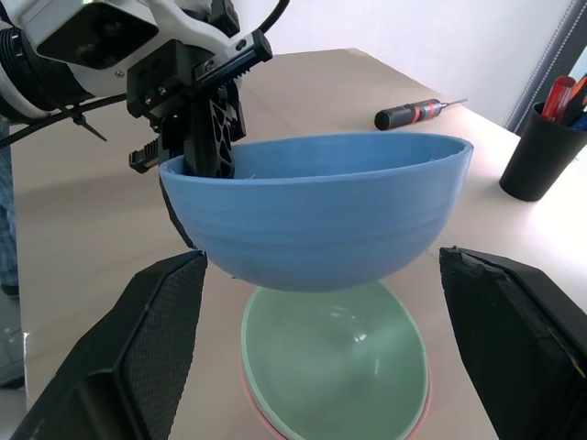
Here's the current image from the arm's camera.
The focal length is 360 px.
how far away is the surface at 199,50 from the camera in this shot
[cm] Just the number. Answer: 18.7
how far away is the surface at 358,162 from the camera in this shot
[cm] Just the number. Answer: 23.3
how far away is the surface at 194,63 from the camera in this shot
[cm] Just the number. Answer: 18.3
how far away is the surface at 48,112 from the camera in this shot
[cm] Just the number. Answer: 24.9
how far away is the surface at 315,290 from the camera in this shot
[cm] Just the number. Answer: 13.2
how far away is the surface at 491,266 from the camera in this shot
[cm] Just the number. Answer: 7.9
